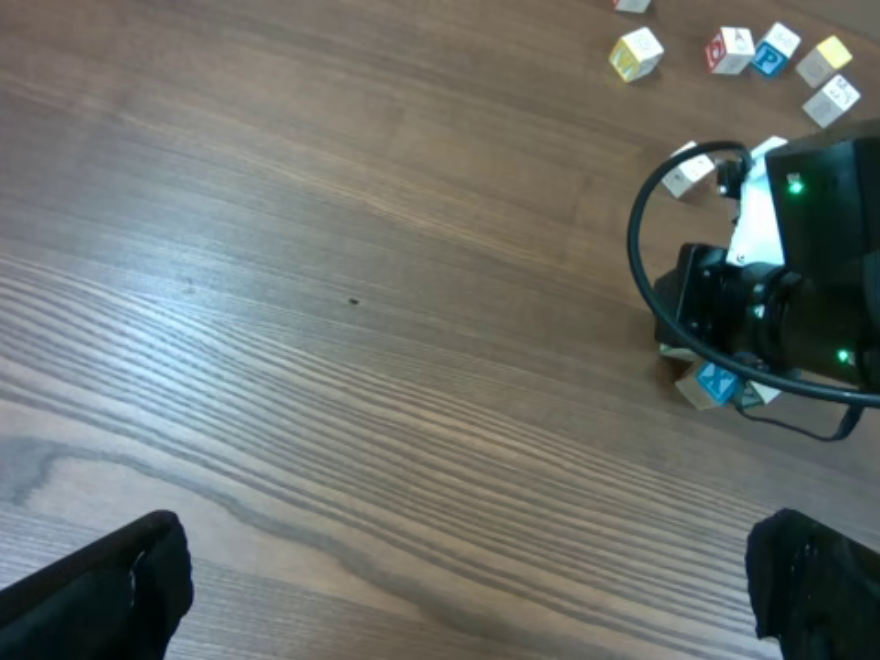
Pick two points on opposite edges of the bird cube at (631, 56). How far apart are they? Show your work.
Physical size ≈ 4.2 cm
Endpoints: (615, 68), (657, 40)
Size in the image = √((657 - 615)² + (68 - 40)²) = 50 px
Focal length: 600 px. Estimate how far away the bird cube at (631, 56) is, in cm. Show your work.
Distance from the camera = focal length × physical size / size in the image = 600 × 4.2 / 50 = 50.4 cm
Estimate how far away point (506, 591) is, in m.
0.408
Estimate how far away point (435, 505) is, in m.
0.415
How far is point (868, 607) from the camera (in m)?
0.071
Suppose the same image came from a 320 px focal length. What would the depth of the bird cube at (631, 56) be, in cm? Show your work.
Distance from the camera = focal length × physical size / size in the image = 320 × 4.2 / 50 = 26.9 cm
